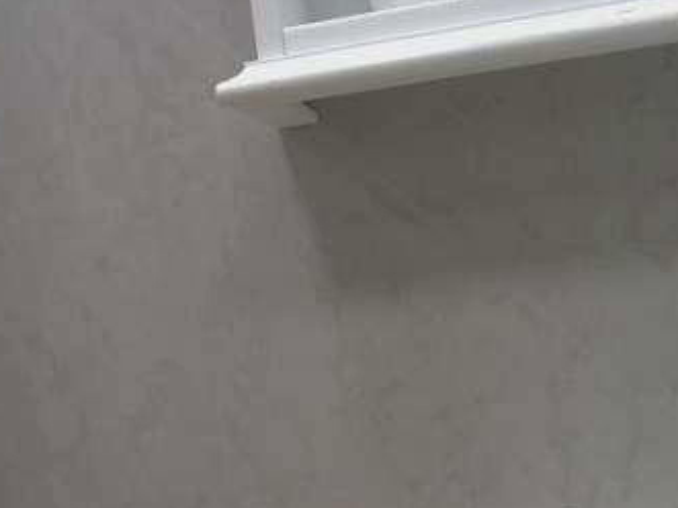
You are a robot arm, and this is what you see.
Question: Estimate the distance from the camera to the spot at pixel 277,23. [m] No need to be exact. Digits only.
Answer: 0.49

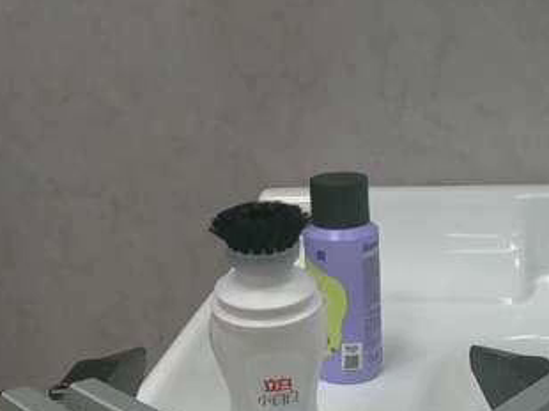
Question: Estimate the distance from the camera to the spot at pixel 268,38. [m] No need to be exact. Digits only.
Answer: 0.57

